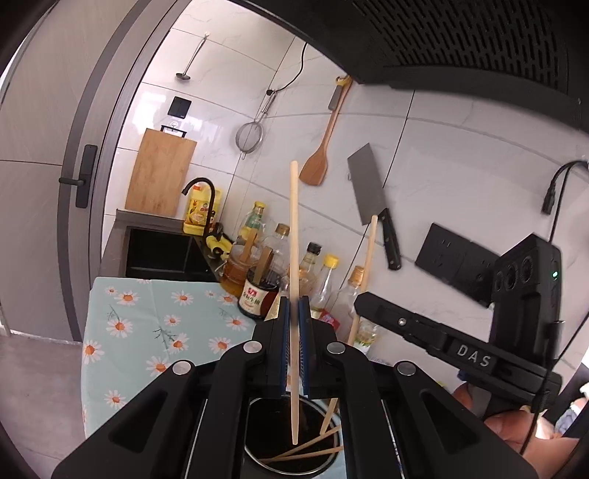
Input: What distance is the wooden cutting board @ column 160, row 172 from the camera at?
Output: 82.7 cm
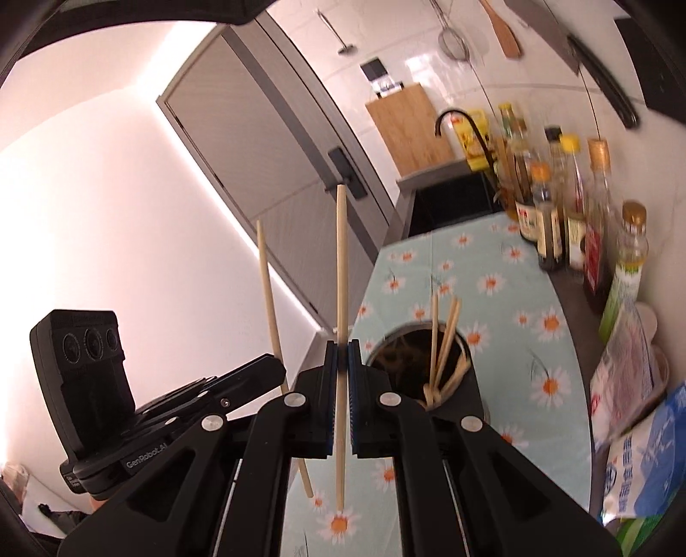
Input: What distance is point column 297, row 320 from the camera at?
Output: 193.0 cm
